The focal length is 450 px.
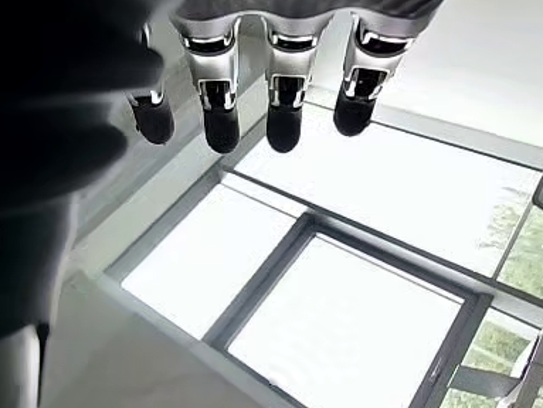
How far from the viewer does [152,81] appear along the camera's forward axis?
76mm

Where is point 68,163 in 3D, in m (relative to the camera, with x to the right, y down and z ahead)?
(-0.028, -0.006, 0.062)

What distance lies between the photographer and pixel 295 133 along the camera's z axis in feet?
0.615

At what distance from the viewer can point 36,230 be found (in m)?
0.062

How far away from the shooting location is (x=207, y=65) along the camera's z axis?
149mm

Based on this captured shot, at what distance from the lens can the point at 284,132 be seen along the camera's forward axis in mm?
184

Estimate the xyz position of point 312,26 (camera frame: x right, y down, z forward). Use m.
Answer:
(0.010, -0.042, 0.107)

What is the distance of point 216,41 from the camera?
12.9cm

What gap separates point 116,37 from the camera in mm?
59

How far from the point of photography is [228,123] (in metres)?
0.182

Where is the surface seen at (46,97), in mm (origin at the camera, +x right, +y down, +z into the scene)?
(-28, -13, 55)

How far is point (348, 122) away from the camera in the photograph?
17.9 cm
